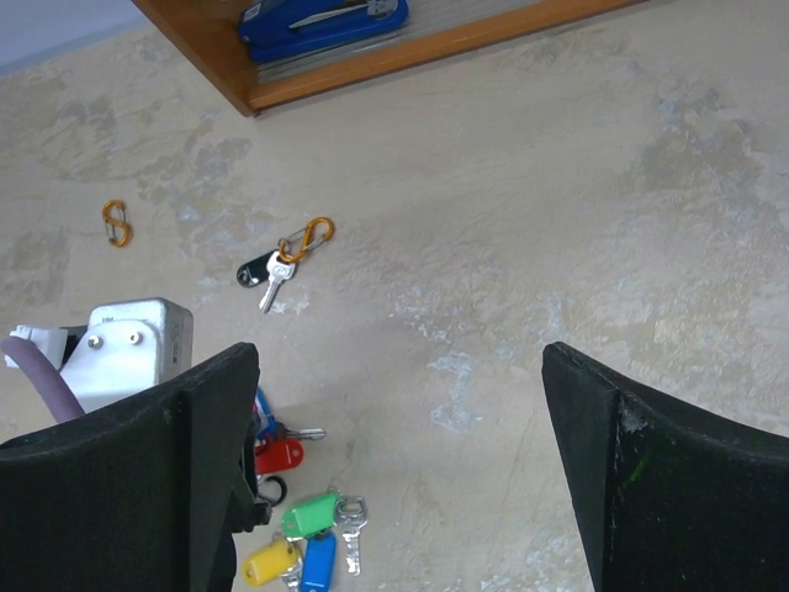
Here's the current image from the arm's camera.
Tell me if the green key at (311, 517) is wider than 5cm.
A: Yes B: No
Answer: B
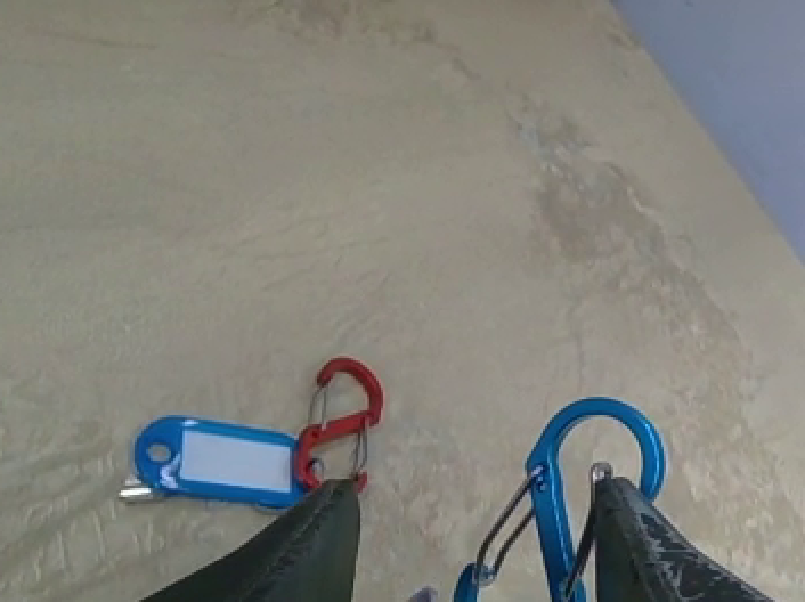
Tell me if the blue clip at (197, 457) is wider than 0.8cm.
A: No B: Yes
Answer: B
